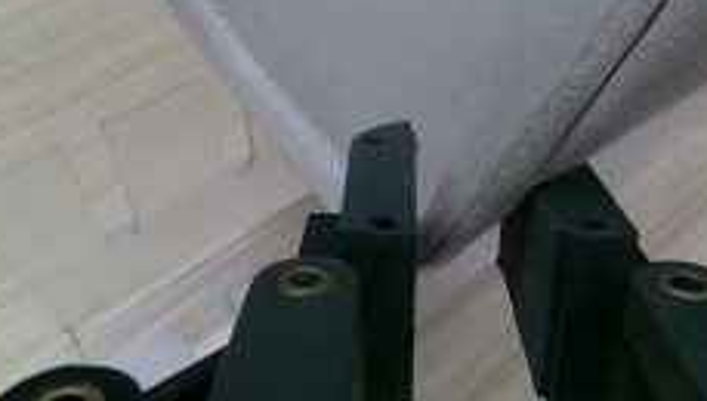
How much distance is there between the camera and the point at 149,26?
0.999 feet

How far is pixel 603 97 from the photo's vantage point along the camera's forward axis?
8.0 centimetres

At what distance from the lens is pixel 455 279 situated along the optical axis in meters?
0.21

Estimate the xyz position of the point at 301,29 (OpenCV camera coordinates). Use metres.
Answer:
(-0.013, -0.043, 0.170)

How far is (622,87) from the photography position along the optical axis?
0.258 feet

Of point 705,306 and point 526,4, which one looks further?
point 526,4

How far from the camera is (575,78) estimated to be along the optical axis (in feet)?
0.26

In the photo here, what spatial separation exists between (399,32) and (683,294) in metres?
0.10

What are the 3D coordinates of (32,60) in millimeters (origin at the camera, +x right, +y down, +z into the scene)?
(-135, -60, 295)

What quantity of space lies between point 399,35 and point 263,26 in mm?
42

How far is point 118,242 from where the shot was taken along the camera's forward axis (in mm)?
202

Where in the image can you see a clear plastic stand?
(50, 229)

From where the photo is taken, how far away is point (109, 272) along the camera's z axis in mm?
208

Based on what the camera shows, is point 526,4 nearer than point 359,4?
Yes

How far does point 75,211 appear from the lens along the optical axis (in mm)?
184

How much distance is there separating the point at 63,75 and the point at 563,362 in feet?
0.86

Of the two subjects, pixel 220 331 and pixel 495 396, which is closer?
pixel 495 396

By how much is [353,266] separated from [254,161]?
0.445 feet
